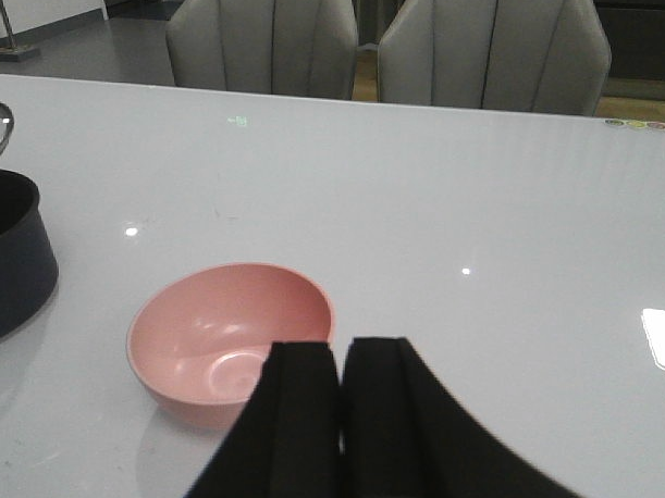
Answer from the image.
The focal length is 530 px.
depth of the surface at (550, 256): 20.3 inches.
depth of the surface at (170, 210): 23.1 inches.
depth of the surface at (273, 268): 15.9 inches.
